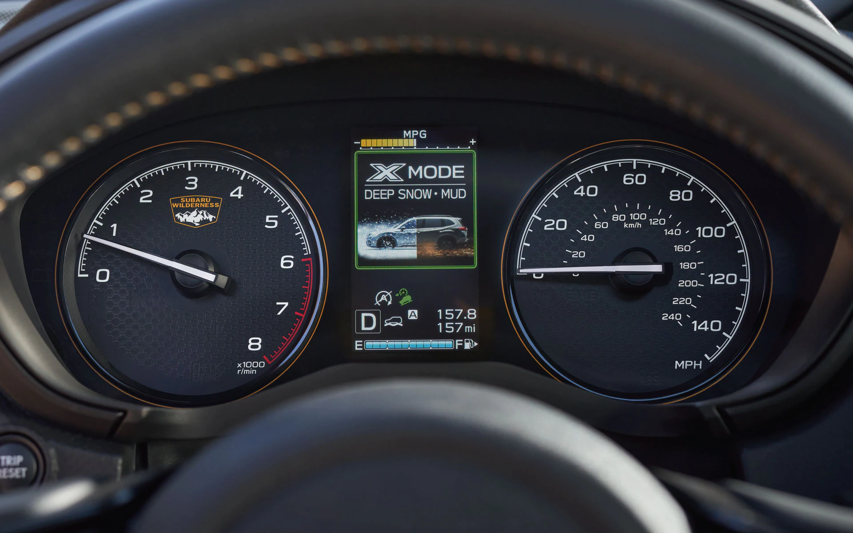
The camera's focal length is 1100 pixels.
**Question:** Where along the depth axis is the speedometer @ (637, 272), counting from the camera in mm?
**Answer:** The camera is 446 mm from the speedometer @ (637, 272).

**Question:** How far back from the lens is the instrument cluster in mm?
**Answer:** The camera is 457 mm from the instrument cluster.

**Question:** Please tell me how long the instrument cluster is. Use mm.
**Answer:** Estimated 333 mm.

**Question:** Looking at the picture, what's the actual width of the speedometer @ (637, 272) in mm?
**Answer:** roughly 110 mm

